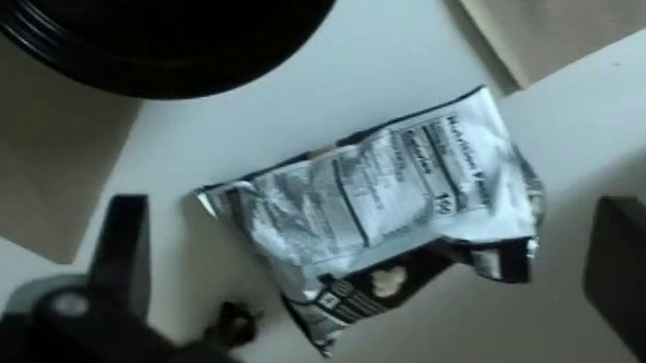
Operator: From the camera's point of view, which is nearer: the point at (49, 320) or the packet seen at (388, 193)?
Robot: The point at (49, 320).
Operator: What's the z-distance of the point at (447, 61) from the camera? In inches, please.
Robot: Roughly 16.7 inches.
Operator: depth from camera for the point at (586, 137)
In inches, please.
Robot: Roughly 17.7 inches.
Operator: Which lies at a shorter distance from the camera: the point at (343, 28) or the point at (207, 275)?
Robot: The point at (343, 28).
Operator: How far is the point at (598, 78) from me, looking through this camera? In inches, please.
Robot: Roughly 16.8 inches.
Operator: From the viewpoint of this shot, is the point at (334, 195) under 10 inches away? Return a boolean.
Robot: False
